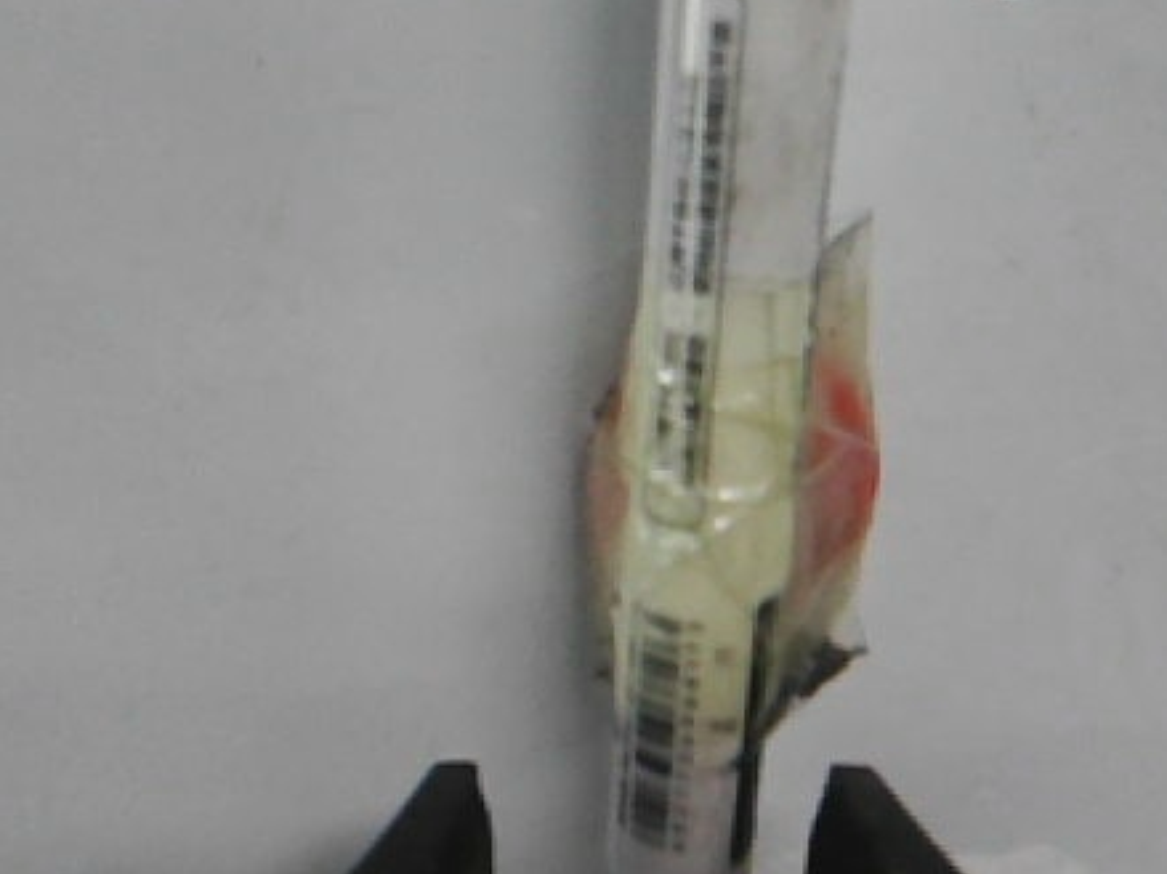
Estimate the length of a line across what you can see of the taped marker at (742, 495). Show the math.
True size ≈ 2.9 cm
Edge pixels: (586, 495), (875, 495)
Size in the image = 875 − 586 = 289 px
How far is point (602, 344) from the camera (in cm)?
13.3
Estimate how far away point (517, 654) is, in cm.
14.3
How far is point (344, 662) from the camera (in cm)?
14.2
